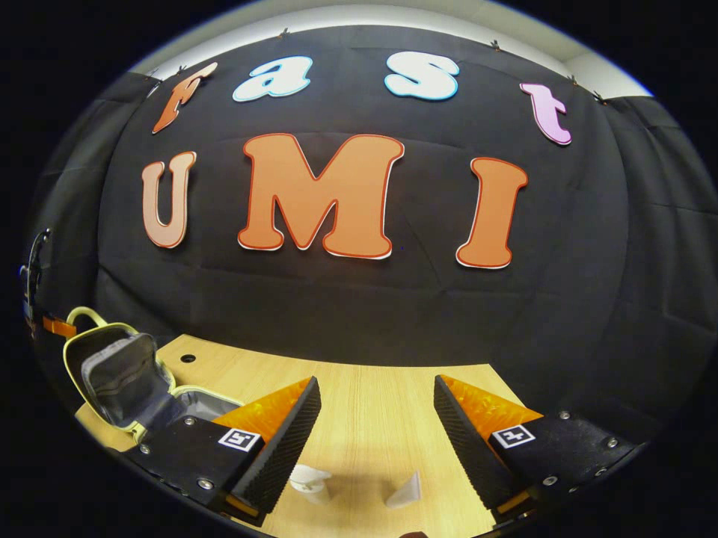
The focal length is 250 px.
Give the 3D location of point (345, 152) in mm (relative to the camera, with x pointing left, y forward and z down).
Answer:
(31, 457, -281)

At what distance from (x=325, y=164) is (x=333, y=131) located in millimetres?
89

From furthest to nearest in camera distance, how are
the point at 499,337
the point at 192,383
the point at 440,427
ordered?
the point at 499,337 → the point at 192,383 → the point at 440,427

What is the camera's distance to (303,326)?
0.629 meters

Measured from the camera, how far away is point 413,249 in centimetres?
53.3

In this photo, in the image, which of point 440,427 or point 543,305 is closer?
point 440,427

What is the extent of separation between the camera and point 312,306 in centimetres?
60.1

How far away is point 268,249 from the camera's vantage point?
1.780ft

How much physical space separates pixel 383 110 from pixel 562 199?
1.761ft

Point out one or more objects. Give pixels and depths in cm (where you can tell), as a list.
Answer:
- pump bottle (310, 480)
- suitcase (116, 373)
- tube (406, 492)
- wooden table (369, 418): 45.4 cm

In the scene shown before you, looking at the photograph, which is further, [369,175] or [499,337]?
[499,337]

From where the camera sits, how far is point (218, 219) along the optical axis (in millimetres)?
521

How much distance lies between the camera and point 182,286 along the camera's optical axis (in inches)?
23.58

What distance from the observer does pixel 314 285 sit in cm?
57.6

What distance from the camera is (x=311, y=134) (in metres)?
0.446

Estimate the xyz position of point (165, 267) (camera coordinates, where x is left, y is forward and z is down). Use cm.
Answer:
(61.5, 57.6, -1.4)

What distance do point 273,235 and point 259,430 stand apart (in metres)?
0.508

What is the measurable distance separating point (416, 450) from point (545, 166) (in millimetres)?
829
